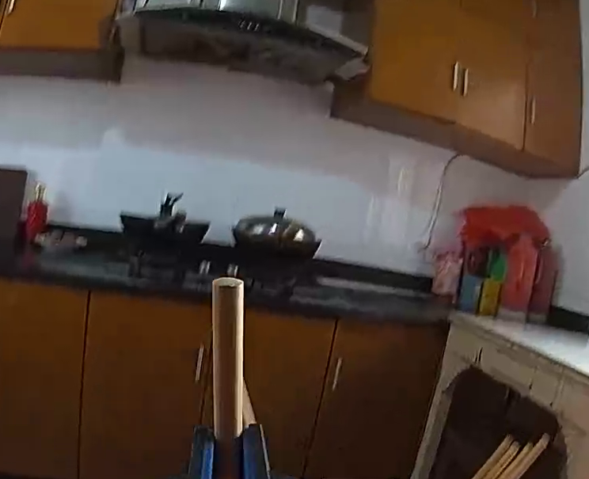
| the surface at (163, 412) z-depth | 4.5 feet |
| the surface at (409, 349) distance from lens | 5.1 feet |
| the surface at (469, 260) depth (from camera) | 6.9 feet |
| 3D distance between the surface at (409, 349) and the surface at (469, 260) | 2.4 feet |
